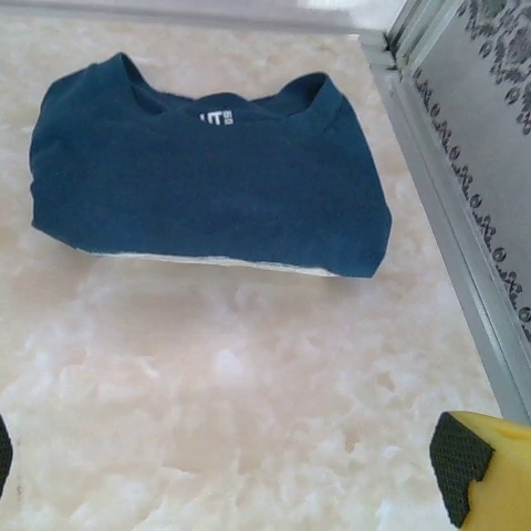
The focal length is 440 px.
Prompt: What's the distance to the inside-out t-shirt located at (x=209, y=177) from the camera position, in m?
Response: About 0.276m.

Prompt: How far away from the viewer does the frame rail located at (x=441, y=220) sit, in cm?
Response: The depth is 37.6cm.

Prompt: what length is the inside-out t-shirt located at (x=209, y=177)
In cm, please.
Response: I make the inside-out t-shirt located at (x=209, y=177) about 23.8cm.

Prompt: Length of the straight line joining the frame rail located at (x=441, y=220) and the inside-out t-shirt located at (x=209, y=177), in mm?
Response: Best guess: 224mm.

